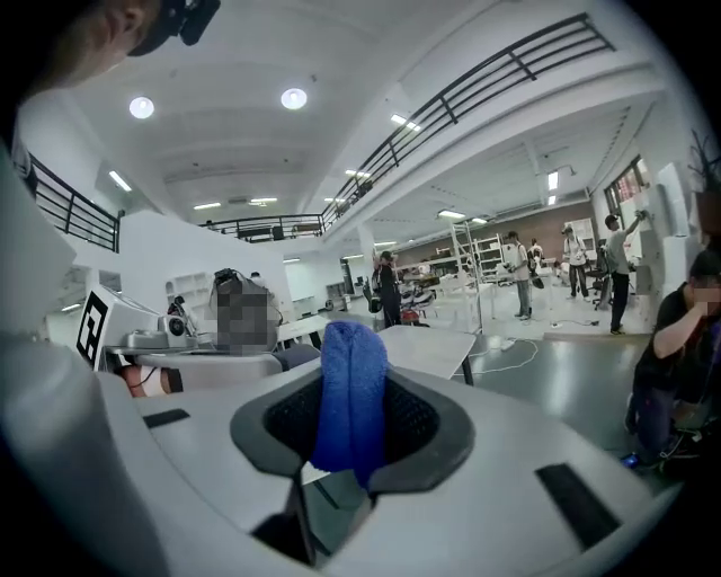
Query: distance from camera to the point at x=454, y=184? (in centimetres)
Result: 284.3 cm
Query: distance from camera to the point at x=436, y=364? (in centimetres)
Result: 64.3 cm
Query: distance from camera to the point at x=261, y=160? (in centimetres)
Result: 444.1 cm
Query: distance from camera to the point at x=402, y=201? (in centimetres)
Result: 306.2 cm
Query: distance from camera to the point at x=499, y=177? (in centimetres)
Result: 253.3 cm
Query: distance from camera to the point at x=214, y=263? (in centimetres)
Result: 287.9 cm
